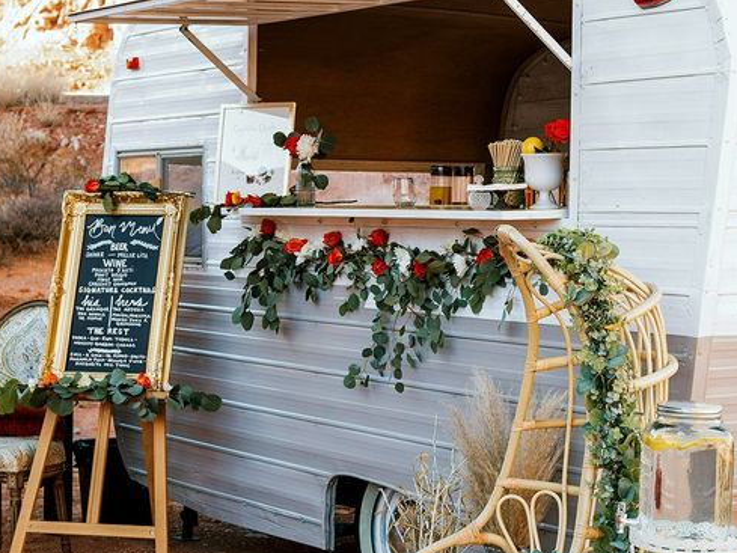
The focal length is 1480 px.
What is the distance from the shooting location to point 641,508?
3459 millimetres

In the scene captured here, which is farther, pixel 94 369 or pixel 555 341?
pixel 94 369

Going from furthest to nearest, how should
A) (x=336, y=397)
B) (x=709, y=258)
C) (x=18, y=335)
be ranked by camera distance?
(x=18, y=335) → (x=336, y=397) → (x=709, y=258)

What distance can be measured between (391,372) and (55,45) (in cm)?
2483

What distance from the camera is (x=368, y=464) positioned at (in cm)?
580

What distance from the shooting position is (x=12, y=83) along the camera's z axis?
2522 cm

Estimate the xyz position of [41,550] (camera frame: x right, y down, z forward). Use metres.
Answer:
(-1.57, 1.32, 7.18)

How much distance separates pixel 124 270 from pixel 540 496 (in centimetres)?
253

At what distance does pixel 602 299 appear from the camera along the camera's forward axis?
4076 mm

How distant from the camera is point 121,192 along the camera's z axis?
264 inches

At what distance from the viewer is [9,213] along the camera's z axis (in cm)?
1858

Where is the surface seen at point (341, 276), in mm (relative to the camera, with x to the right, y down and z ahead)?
(-108, 0, 5913)

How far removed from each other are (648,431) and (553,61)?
17.0ft

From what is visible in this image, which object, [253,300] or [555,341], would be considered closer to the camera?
[555,341]

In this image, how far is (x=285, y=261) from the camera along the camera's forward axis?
619 centimetres

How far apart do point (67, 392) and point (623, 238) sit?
2798 millimetres

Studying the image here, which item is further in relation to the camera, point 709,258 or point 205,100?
point 205,100

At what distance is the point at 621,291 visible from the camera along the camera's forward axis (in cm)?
416

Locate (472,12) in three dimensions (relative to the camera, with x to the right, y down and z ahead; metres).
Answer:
(0.53, -1.35, 7.56)

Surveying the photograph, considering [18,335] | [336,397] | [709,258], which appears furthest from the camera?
[18,335]

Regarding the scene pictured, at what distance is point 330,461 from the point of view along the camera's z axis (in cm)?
599

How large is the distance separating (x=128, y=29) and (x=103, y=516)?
241cm

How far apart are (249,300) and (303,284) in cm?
35
